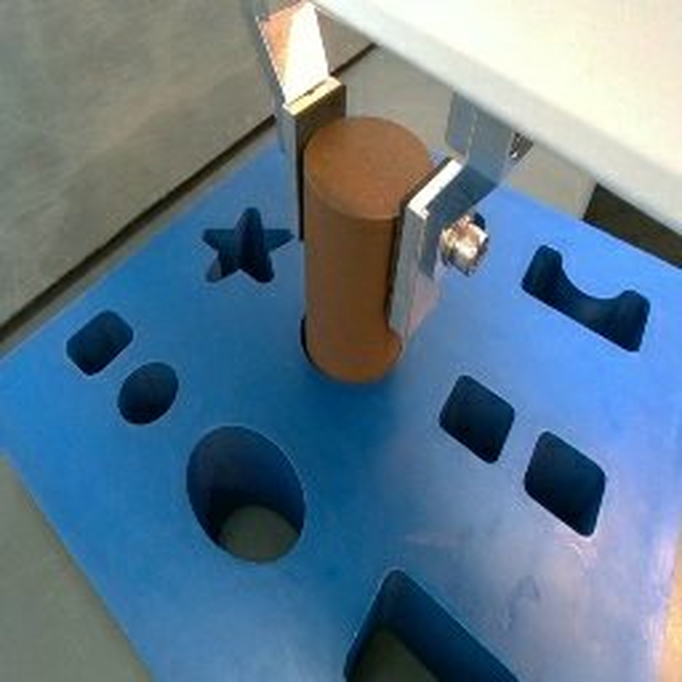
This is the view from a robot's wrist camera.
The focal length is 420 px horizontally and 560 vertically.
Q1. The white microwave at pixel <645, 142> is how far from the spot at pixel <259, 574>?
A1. I don't see a white microwave.

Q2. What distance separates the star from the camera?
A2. 22.3 cm or so.

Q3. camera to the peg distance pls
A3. Maybe 12.6 cm.

